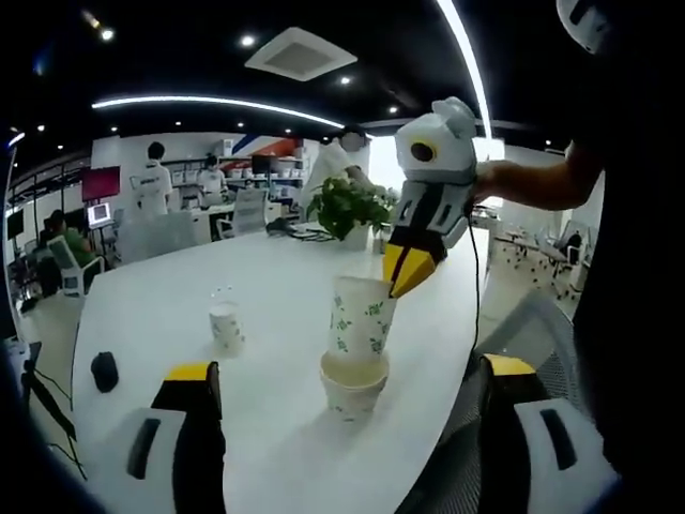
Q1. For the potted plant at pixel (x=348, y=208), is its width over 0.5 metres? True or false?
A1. false

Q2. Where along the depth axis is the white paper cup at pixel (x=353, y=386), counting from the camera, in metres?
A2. 0.191 metres

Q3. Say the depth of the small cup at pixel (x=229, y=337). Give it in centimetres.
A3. 32.6 centimetres

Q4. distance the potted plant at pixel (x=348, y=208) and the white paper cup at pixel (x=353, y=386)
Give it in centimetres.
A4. 73.5 centimetres

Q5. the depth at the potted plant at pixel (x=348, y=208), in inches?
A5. 33.8 inches

